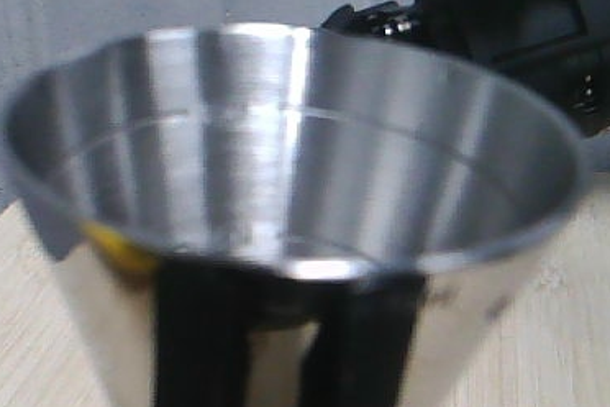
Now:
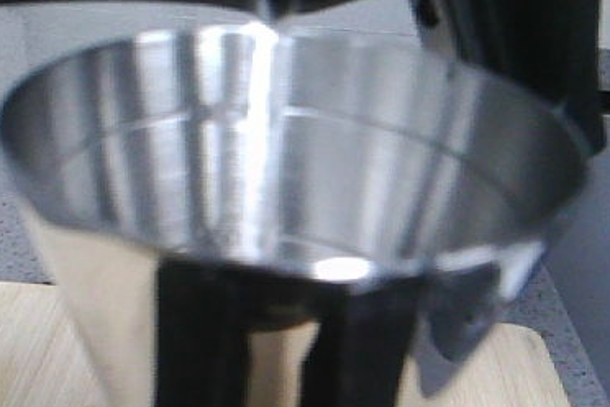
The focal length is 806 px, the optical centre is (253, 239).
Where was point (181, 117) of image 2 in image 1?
moved
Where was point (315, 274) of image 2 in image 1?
moved
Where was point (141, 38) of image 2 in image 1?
moved
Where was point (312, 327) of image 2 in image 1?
moved
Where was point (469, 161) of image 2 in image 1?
moved
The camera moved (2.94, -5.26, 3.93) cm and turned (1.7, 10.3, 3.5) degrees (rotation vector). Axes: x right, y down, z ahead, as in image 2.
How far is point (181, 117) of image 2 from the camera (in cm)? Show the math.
Match in image 1: it moved, so can't triangulate
Depth by eye ≈ 8.9 cm
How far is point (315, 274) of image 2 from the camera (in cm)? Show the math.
Match in image 1: it moved, so can't triangulate
Depth by eye ≈ 4.9 cm
